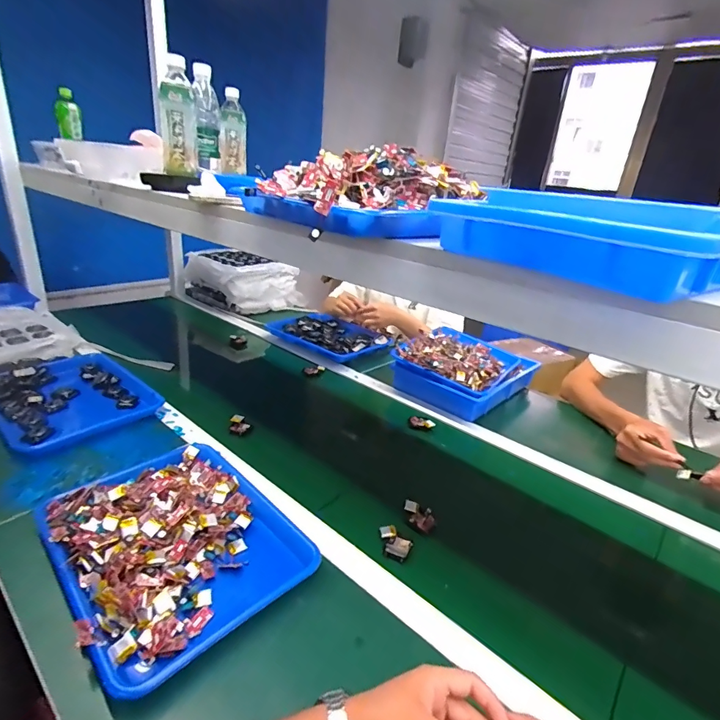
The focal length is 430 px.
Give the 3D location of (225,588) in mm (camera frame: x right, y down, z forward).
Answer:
(-160, 273, 514)

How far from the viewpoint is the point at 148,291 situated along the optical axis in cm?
212.1

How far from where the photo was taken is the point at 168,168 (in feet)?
2.457

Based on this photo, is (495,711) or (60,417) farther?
(60,417)

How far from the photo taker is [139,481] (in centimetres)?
62.3

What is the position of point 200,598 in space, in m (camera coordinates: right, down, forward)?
(-0.181, 0.270, 0.487)

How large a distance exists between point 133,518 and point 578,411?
92.2 cm

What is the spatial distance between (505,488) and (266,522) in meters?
0.433

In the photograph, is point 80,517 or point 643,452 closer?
point 80,517

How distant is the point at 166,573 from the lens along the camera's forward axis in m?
0.502

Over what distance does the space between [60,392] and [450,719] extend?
34.80 inches

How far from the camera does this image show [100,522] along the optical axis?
21.48 inches

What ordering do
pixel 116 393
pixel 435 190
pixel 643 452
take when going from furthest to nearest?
pixel 116 393, pixel 643 452, pixel 435 190

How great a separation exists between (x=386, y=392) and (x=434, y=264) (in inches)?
25.37

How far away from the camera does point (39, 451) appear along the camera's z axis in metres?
0.684

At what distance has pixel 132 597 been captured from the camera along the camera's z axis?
1.532ft

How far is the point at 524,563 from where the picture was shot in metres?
0.756

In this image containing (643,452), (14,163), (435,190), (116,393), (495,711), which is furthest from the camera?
(14,163)

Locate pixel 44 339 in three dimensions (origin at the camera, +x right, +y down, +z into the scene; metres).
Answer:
(-0.697, -0.045, 0.951)

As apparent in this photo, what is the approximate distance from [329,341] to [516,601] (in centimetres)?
77.6

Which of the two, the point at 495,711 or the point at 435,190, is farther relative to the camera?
the point at 435,190

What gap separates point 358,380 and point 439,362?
0.664 feet

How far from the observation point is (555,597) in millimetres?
757
